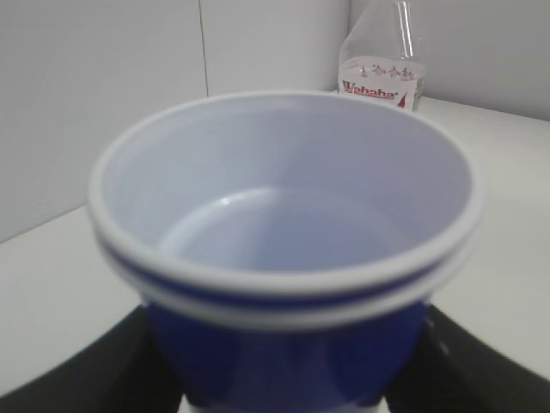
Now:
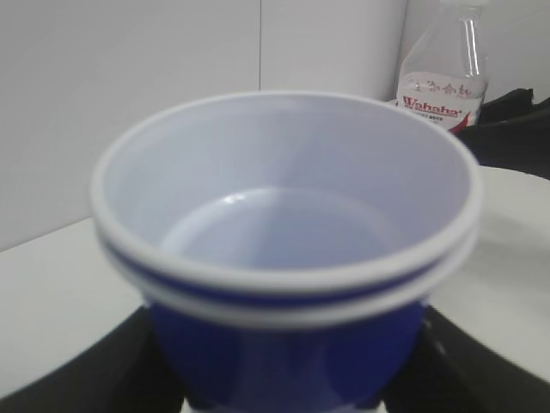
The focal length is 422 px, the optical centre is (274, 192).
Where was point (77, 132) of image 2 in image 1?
[16, 140]
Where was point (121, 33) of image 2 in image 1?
[55, 34]
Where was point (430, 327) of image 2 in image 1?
on the gripper
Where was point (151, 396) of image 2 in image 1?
on the gripper
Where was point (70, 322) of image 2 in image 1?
[24, 339]
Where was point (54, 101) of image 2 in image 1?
out of view
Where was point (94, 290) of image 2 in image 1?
[48, 304]
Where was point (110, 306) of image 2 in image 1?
[66, 319]
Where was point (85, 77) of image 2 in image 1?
[19, 82]
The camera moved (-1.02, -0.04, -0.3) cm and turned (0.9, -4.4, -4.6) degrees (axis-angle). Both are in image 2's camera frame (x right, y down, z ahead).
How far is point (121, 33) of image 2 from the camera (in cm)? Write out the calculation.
Same point in image 1: (55, 34)
Lens distortion: small
Corrected for the turn = (55, 34) rotated by (-0.9, 4.4, 4.6) degrees = (108, 32)
Shift in x = 108 - 121 = -13 px
Pixels from centre = 108 - 274 = -166 px
Depth = (focal length * move right - pixels from centre * move ahead) / shift = (422 * (-1.02) - (-166) * (-0.3)) / (-13) = (-430.44 - 49.8) / (-13) = -480.24 / (-13) = 36.9 cm
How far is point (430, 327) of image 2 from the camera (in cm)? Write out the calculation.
Same point in image 1: it moves with the camera, so can't triangulate
Estimated depth ≈ 8.8 cm
